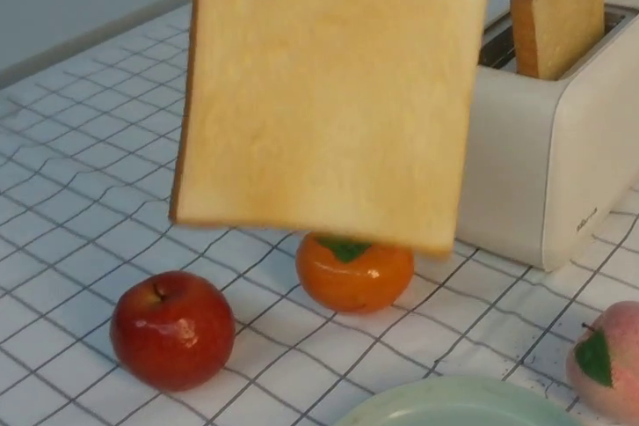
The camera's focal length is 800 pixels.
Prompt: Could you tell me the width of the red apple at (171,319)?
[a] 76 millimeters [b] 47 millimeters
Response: a

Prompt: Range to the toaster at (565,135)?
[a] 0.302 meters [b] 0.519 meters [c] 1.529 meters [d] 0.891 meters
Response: b

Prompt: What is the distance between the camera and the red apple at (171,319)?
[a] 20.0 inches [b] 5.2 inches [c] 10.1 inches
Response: a

